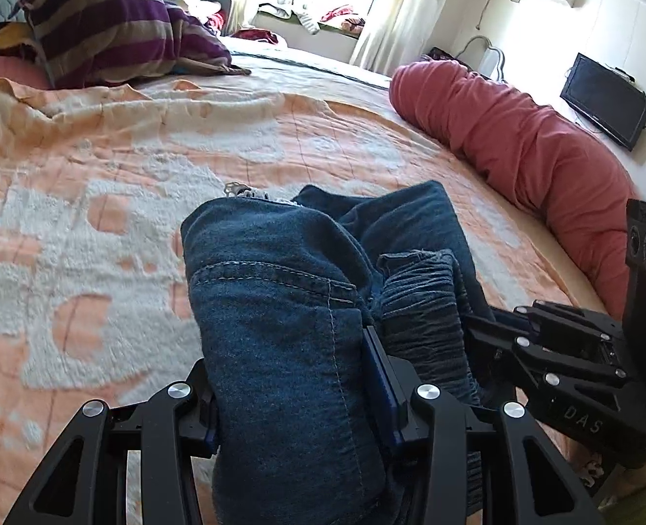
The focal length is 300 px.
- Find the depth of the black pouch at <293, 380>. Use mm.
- Black pouch not found
- In terms of distance to the camera, which is greater: the red bolster at <518, 132> or point <377, 327>?
- The red bolster at <518, 132>
- Locate the pants and estimate the distance from the camera (mm).
- <288, 328>, 101 mm
- Point to a bed, then give the depth in mm.
- <62, 230>, 196 mm
